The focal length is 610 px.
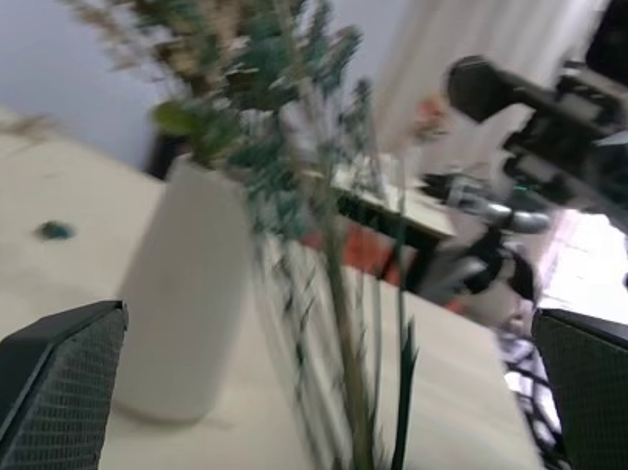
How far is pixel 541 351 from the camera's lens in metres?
0.104

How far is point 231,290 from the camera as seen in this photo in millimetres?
320

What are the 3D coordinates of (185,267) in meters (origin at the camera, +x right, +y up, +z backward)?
(-0.065, -0.017, -0.308)

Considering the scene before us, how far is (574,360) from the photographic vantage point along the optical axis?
0.301 feet

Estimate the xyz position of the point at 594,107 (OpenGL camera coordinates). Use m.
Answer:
(0.149, 0.067, -0.340)

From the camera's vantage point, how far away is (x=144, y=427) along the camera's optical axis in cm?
33.5

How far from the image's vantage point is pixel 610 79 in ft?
1.105

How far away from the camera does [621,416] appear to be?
3.04 inches

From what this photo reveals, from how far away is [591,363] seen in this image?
86 millimetres

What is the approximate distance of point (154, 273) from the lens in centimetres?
31.4

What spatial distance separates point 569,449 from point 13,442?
75 mm

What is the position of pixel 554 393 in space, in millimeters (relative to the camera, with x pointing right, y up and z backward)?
(38, -25, -98)

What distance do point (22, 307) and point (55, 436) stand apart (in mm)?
377

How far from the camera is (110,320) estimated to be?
94 mm
